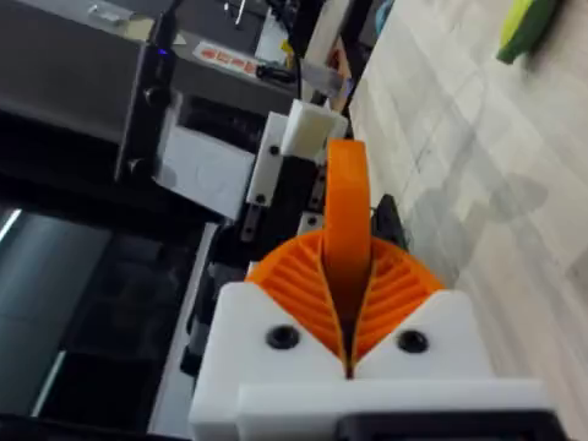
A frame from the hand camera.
Question: Is it the case that point (54, 86) lies farther from the camera than point (169, 43)? True or false?
Answer: true

Question: is point (587, 384) behind point (270, 350) depth-wise
True or false?
Answer: true

Question: Say the depth of point (523, 337). (Unit: mm) Leave out the unit.
Answer: 287

Question: Is it point (259, 245) or point (565, 393) that's farther from the camera?
Answer: point (259, 245)

Question: Estimate, in the real 3D scene, the distance from point (54, 86) to point (587, 384). (Unit: mm) Leave out the unit.
Answer: 3745

Question: How far from point (259, 245) is point (169, 43)? (Unit: mm) Leave out the unit.
Answer: 187

